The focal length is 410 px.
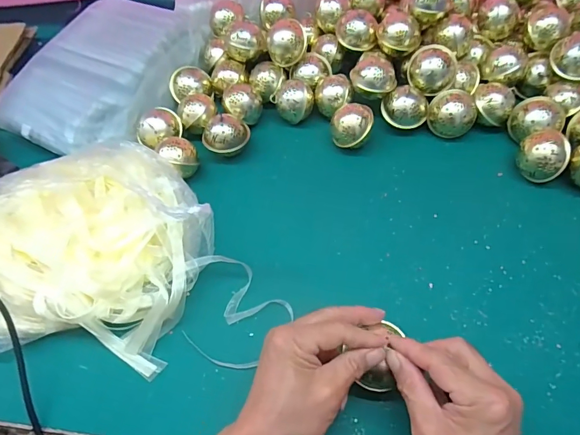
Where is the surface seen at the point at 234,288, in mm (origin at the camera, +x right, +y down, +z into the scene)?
(-62, 78, 458)

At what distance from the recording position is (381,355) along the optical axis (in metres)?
0.350

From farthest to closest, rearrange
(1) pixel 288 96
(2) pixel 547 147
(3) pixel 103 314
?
1. (1) pixel 288 96
2. (2) pixel 547 147
3. (3) pixel 103 314

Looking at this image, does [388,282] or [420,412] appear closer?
[420,412]

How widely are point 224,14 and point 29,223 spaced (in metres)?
0.443

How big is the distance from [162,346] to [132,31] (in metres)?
0.493

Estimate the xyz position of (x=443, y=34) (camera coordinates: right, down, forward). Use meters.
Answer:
(0.224, -0.268, 0.607)

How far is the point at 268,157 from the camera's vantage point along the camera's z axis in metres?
0.583

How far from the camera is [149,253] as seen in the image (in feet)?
1.490

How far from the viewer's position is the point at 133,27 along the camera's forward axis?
2.158 ft

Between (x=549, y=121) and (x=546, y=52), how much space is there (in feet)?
0.495

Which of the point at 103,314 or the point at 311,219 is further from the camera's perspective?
the point at 311,219

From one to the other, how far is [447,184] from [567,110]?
210mm

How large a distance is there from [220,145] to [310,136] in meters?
0.132

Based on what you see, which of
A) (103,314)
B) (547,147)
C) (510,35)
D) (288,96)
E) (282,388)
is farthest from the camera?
(510,35)

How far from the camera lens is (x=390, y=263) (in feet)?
1.548

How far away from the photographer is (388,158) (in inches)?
22.44

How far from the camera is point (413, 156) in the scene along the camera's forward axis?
570mm

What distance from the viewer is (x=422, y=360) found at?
0.325 m

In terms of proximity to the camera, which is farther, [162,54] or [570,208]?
[162,54]

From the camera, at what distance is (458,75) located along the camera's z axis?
2.002ft

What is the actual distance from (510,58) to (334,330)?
1.628 ft

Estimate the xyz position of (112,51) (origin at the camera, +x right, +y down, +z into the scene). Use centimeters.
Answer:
(-27.3, -25.4, 63.6)
